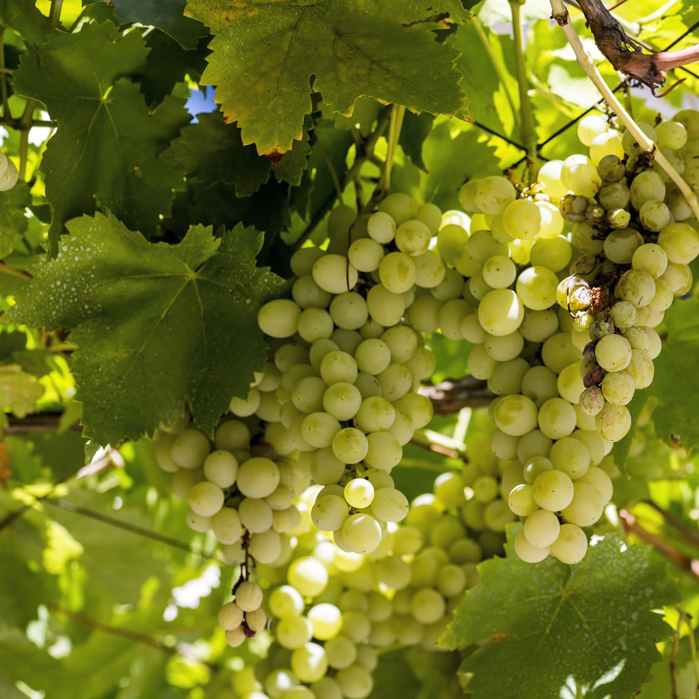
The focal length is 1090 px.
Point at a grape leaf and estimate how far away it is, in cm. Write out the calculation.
Position in the image: (152, 323)
Edge pixels: (12, 308), (261, 335)
Apparent size = √((261 − 12)² + (335 − 308)²) = 250 px
Physical size ≈ 11.8 cm
Depth = focal length × physical size ÷ apparent size = 1090 × 11.8 ÷ 250 = 51.4 cm
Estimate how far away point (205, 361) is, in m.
0.52
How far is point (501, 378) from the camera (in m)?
0.51
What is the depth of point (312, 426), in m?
0.48
